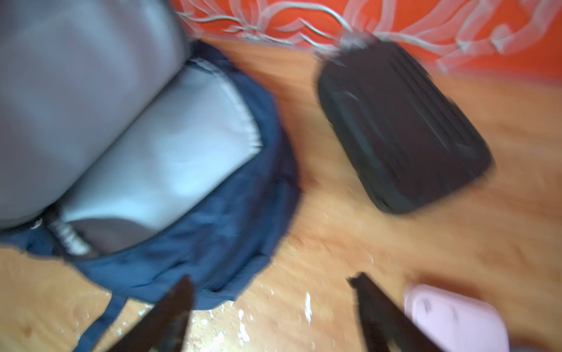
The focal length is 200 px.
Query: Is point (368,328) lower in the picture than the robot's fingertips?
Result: yes
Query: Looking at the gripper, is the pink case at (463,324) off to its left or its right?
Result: right
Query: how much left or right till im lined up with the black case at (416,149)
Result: 180 mm right
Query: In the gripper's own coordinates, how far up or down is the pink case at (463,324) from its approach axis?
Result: 153 mm down
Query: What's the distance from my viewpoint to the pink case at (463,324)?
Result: 218 mm
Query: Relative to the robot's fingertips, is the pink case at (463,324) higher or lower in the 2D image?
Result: lower
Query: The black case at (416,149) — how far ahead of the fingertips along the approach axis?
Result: 165 mm
